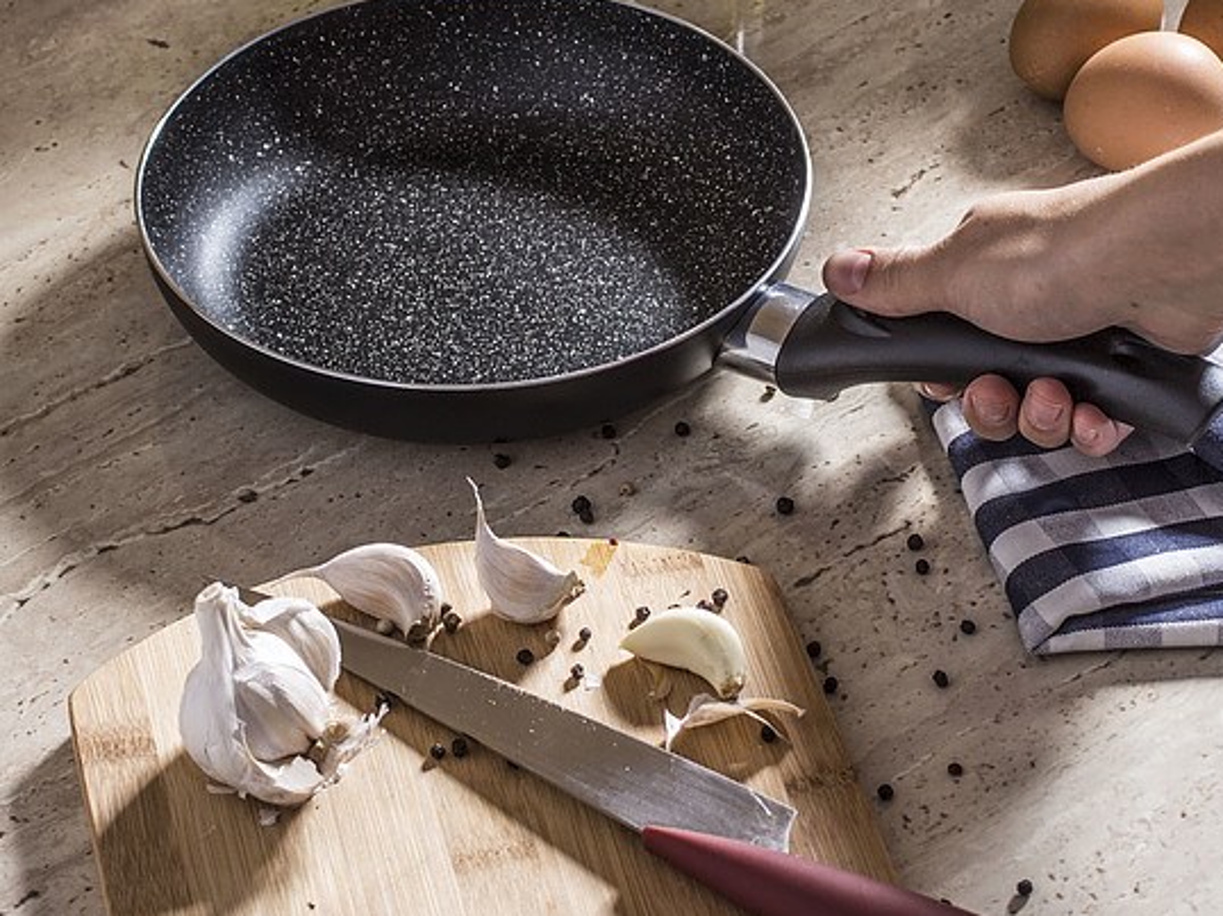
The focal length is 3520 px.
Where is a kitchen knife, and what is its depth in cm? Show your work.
Pixel: (562, 744)
Edge pixels: (244, 598), (785, 844)
Apparent span = sqrt((785 - 244)^2 + (844 - 598)^2) = 594 px
Physical span ≈ 15.4 cm
Distance from the camera = focal length * physical span / apparent span = 3520 * 15.4 / 594 = 91.3 cm
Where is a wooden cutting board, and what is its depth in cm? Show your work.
Pixel: (473, 798)
Edge pixels: (92, 826), (835, 730)
Apparent span = sqrt((835 - 92)^2 + (826 - 730)^2) = 749 px
Physical span ≈ 19.2 cm
Distance from the camera = focal length * physical span / apparent span = 3520 * 19.2 / 749 = 90.2 cm
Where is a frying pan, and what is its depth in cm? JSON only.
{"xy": [528, 223], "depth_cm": 110.8}
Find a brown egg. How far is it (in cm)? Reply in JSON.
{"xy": [1146, 98], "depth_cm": 109.6}
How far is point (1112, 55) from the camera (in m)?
1.106
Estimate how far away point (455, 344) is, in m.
1.054
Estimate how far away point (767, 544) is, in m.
0.999
